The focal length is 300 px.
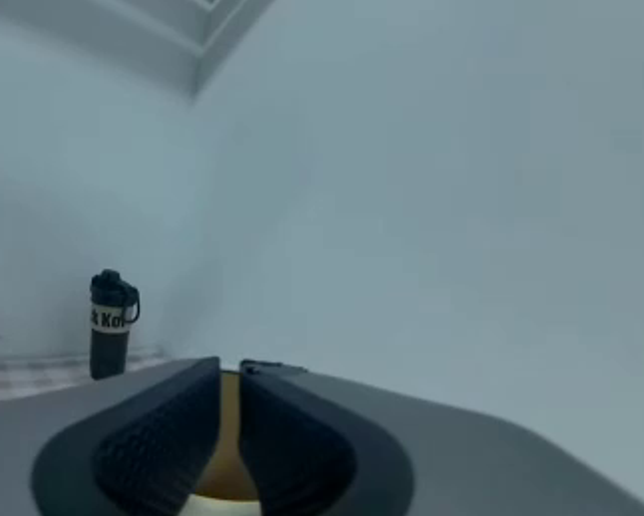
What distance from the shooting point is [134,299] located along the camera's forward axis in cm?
49.8

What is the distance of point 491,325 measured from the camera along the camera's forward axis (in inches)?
15.25

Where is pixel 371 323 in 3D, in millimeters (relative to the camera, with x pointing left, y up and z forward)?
(-75, -97, 461)

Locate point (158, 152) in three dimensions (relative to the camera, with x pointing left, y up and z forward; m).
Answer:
(0.402, 0.264, 0.642)

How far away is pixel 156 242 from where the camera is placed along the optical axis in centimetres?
67.0

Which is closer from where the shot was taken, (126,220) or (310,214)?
(310,214)

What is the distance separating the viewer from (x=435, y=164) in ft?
1.40

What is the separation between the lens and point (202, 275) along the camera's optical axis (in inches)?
25.14

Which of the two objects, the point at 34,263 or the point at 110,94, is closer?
the point at 34,263

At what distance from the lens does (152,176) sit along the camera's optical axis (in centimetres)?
63.7

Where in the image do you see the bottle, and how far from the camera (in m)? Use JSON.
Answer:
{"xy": [110, 323], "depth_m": 0.462}

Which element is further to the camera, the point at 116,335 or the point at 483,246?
the point at 116,335

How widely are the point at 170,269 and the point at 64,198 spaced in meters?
0.32

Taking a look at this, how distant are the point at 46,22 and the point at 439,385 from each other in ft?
3.26

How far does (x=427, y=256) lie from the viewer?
43.0cm

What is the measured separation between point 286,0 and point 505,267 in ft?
2.30

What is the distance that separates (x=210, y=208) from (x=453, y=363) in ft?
1.79

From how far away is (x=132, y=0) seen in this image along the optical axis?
49.6 centimetres
